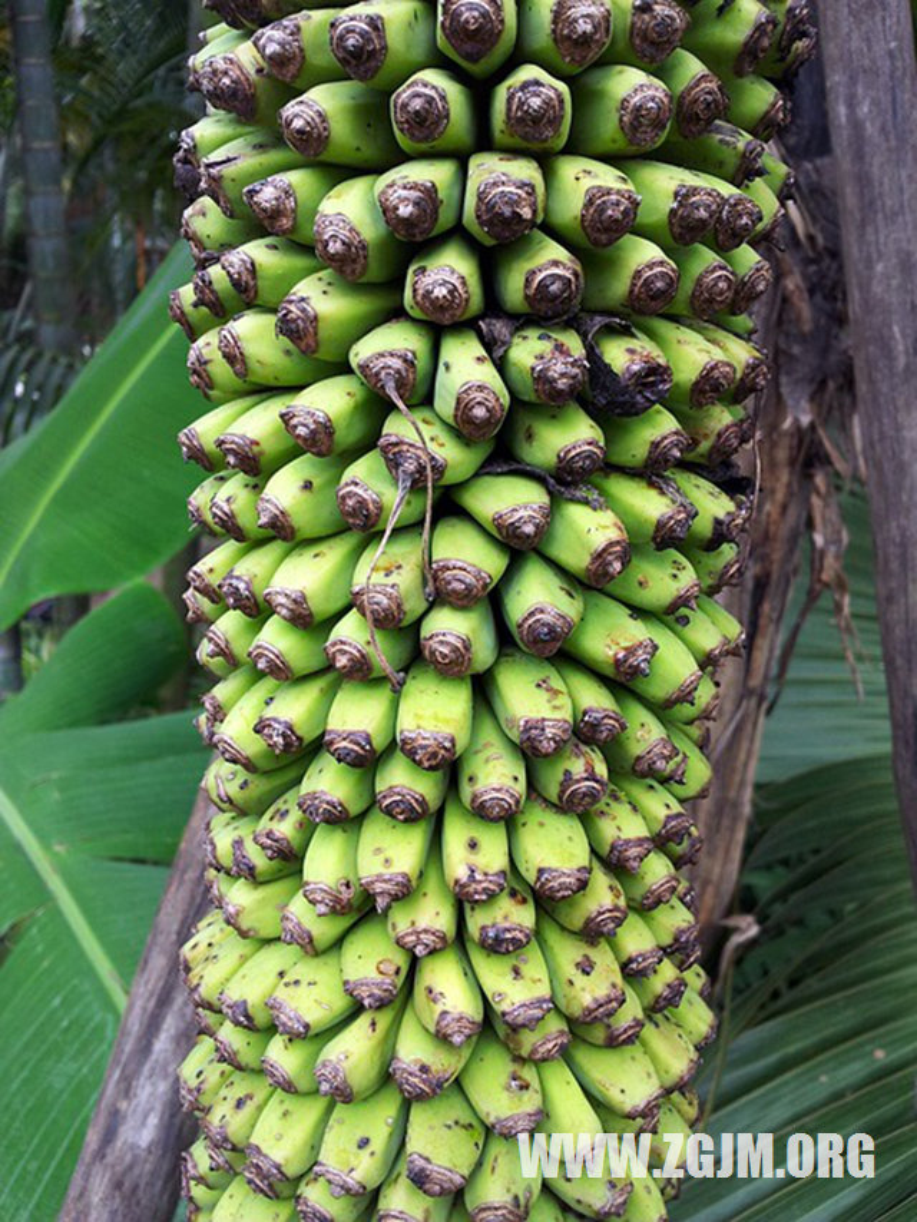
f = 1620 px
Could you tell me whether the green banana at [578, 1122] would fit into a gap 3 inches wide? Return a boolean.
True
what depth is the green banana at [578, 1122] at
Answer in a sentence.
Seen from the camera, the green banana at [578, 1122] lies at a depth of 27 inches.
